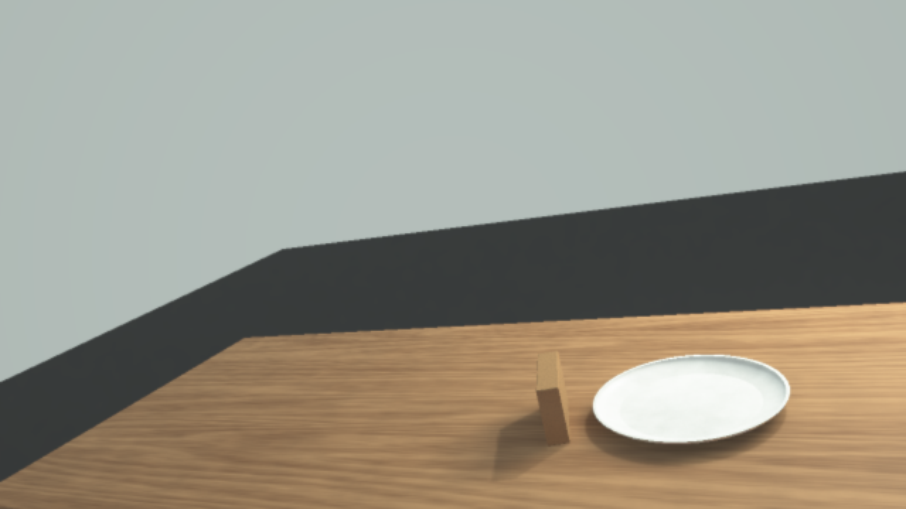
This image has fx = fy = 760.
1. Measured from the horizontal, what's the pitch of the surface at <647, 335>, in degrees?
0
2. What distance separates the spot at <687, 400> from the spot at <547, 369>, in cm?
14.8
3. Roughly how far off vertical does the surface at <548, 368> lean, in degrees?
90
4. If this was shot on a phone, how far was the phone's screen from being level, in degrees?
77
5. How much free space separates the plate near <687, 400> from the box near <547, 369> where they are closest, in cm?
2.8
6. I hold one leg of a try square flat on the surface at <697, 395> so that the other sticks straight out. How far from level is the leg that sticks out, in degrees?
90
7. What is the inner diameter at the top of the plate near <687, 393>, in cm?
18.8
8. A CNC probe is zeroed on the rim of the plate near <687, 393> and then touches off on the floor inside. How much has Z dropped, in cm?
1.2
